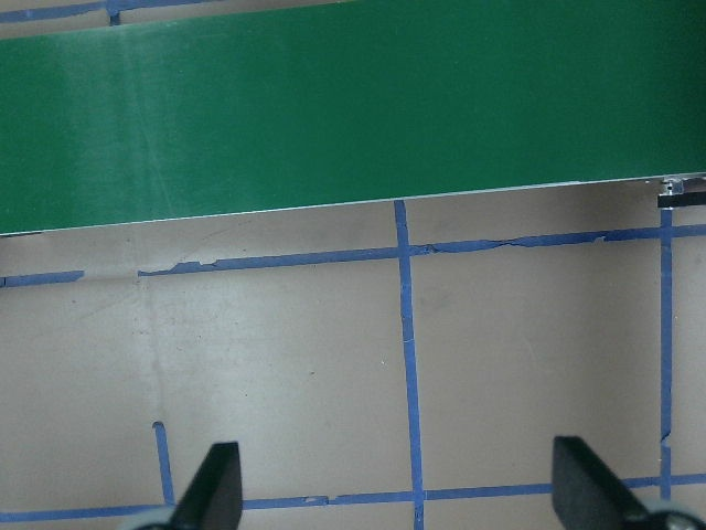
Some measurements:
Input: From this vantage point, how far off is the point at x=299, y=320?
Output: ~48 centimetres.
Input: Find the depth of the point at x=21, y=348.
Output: ~49 centimetres.
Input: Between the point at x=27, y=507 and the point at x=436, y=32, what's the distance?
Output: ~59 centimetres.
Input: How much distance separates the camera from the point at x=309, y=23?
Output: ~39 centimetres.
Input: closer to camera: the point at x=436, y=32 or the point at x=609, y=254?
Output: The point at x=436, y=32.
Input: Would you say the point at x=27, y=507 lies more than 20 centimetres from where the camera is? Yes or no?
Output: Yes.
